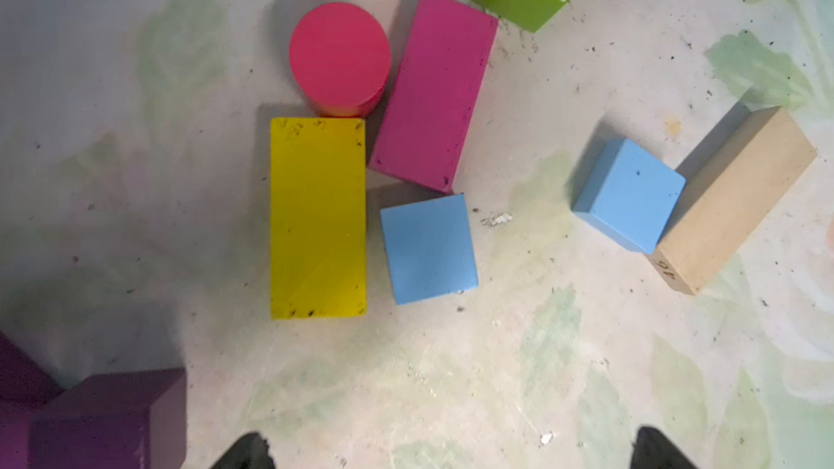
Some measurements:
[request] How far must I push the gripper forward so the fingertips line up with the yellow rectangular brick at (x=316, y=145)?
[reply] approx. 2.8 in
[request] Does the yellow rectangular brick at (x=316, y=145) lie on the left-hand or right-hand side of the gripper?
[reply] left
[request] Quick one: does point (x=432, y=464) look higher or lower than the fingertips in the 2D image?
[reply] lower
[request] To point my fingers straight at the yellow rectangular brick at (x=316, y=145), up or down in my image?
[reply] up
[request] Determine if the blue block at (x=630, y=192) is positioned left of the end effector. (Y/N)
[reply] N
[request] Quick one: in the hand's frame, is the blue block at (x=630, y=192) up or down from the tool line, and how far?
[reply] up by 0.2 in
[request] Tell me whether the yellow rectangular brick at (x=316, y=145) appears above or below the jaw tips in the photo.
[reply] above
